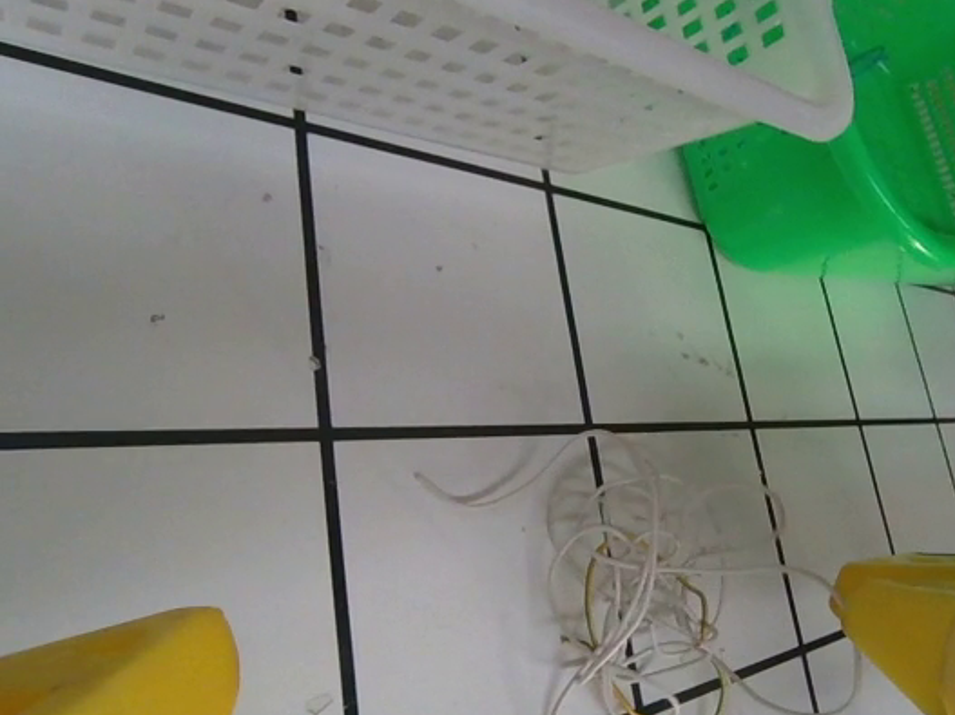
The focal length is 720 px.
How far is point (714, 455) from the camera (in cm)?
30.8
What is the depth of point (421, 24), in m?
0.165
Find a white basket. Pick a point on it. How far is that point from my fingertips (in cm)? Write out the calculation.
Where the fingertips would meet: pixel (587, 644), depth ~ 9.4 cm
White basket: pixel (520, 53), depth ~ 17.9 cm
Forward = object depth - fingertip depth = 17.9 - 9.4 = 8.5 cm
Right of the fingertips ~ -1.5 cm
Down from the fingertips ~ -11.7 cm
Distance = sqrt(forward**2 + right**2 + down**2) = sqrt(8.5**2 + (-1.5)**2 + (-11.7)**2) = 14.5 cm
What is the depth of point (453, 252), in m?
0.249
